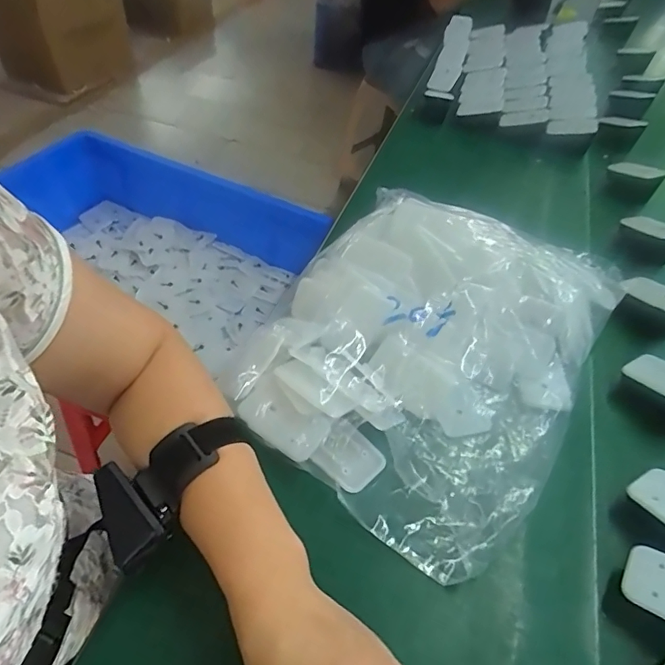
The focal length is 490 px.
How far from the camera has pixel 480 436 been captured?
0.40 m

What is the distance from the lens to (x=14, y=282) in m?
0.22

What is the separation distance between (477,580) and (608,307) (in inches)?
11.45

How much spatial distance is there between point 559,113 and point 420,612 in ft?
2.22

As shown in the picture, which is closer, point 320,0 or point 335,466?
point 335,466

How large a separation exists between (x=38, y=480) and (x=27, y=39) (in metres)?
2.17

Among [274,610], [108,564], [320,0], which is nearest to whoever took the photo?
[274,610]

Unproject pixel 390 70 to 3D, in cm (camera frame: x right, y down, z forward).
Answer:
(16.1, -73.0, 135.2)

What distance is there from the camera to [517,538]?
343 mm

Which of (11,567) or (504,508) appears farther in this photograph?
(504,508)

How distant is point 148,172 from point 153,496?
2.300ft

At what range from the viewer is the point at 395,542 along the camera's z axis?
1.101ft

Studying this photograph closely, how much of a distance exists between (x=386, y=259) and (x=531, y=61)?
0.60 metres

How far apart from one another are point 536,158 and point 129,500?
63.7 cm

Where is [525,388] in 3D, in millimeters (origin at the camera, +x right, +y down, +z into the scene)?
(164, 47, 413)

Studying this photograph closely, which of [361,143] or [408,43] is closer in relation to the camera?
[408,43]

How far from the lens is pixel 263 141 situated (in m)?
2.04

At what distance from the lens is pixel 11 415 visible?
0.646 ft

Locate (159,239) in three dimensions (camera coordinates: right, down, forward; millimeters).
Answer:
(-298, -159, 833)

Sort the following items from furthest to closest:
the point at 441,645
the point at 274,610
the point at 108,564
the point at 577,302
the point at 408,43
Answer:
the point at 408,43 > the point at 577,302 > the point at 108,564 > the point at 441,645 > the point at 274,610

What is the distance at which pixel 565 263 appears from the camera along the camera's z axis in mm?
448

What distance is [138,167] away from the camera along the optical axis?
851mm

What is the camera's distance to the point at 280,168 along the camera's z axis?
6.570 ft
